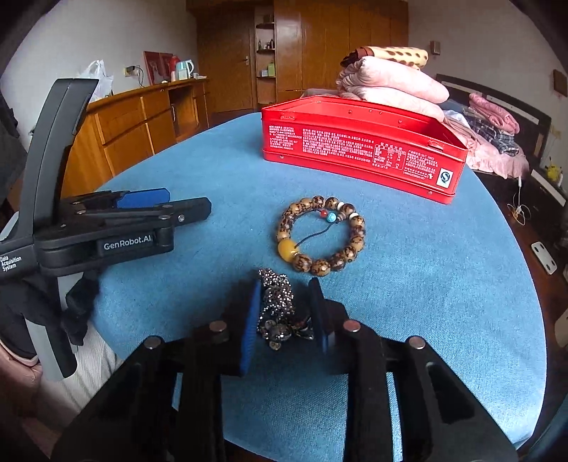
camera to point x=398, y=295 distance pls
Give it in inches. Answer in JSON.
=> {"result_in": 4.7}
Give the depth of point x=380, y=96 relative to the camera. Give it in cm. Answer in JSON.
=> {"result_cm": 95.1}
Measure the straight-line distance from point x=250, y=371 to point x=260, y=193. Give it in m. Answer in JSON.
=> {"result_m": 0.160}
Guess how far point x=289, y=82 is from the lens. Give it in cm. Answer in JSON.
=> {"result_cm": 280.8}
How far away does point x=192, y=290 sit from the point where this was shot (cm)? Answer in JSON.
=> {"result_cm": 12.6}
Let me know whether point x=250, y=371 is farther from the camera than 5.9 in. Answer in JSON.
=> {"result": false}
